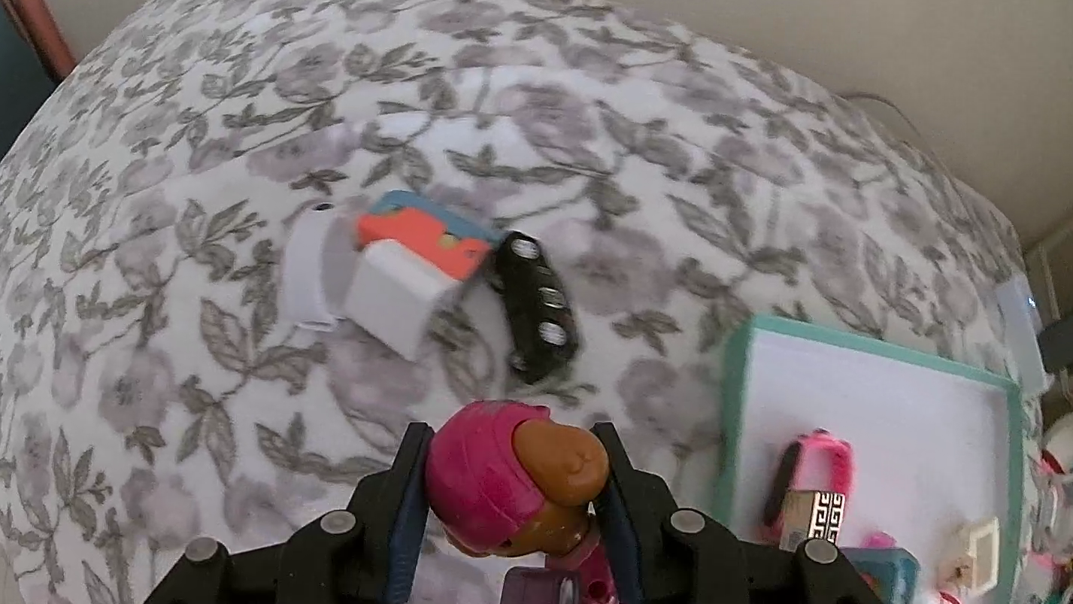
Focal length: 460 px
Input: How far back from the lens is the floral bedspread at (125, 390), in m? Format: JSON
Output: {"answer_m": 0.214}
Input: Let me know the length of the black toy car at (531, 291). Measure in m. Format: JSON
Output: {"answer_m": 0.070}
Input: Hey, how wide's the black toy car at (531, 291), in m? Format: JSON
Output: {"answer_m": 0.030}
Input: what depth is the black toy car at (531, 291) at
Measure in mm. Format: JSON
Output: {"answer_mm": 211}
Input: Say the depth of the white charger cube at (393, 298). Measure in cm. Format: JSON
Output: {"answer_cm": 20.5}
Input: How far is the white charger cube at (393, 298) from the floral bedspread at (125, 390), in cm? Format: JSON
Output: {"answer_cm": 19.4}
